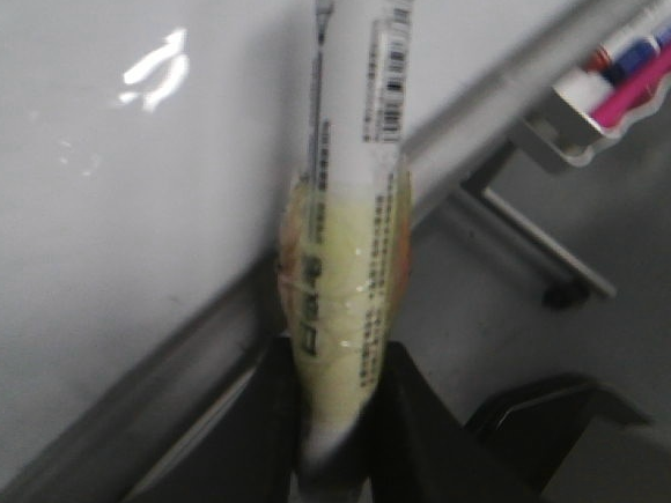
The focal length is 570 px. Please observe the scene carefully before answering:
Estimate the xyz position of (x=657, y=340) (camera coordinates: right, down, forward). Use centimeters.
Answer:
(57.1, 15.7, 102.7)

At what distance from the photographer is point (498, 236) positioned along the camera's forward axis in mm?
1068

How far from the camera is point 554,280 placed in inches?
41.22

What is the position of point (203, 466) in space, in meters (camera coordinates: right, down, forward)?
(-0.016, 0.026, 0.071)

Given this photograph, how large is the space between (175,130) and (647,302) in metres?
1.103

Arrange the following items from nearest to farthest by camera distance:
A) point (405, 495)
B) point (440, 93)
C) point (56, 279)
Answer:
point (405, 495)
point (56, 279)
point (440, 93)

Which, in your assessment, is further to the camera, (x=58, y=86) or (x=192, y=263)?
(x=192, y=263)

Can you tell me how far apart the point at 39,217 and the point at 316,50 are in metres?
0.071

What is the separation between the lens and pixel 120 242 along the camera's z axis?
0.131 m

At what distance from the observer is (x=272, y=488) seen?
6.8 centimetres

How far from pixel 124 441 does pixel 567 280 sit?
3.319 ft

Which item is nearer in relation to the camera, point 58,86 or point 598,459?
point 58,86

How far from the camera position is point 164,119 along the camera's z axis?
0.416ft

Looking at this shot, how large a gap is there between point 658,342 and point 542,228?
0.279m

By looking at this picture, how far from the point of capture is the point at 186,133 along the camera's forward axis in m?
0.130

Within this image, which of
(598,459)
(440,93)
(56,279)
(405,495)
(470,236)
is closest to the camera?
(405,495)

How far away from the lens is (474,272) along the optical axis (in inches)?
41.12

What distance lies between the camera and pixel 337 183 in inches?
3.67

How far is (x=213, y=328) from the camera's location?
14.4 centimetres

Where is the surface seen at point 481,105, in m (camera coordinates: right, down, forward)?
(0.044, -0.043, 0.168)

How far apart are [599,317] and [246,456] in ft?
3.517

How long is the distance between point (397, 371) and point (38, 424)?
0.088m
